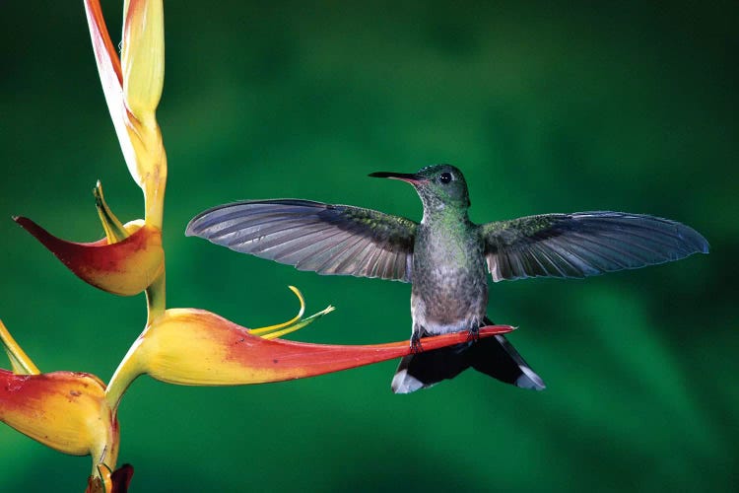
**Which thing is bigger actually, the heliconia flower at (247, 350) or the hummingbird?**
hummingbird

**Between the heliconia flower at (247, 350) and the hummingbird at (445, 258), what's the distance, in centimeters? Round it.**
10

